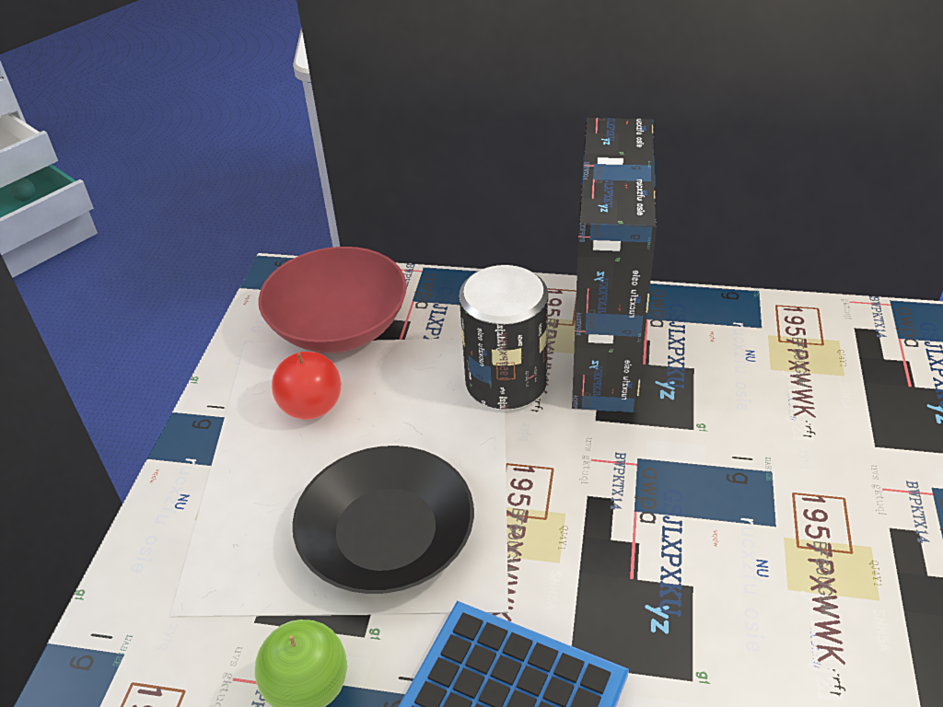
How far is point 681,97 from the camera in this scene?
3.628 feet

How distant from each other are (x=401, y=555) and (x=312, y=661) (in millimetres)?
131

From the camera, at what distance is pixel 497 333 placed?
30.33 inches

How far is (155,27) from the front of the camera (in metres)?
3.04

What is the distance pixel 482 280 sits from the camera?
0.80 metres

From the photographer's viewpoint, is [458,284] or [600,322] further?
[458,284]

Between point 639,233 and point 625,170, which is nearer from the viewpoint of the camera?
point 639,233

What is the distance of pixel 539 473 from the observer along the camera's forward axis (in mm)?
786

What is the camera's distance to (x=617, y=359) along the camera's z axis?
78.8 centimetres

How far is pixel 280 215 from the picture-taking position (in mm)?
2247

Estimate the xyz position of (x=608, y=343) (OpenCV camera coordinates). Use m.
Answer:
(0.112, -0.008, 0.777)

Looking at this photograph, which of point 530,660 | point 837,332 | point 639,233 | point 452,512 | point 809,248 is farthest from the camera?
point 809,248

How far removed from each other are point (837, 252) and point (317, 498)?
2.587ft

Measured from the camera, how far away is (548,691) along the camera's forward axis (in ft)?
2.06

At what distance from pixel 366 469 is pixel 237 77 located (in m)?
2.26

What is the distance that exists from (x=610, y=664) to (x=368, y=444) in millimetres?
284

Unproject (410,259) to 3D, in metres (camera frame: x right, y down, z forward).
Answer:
(-0.087, -0.134, 1.344)
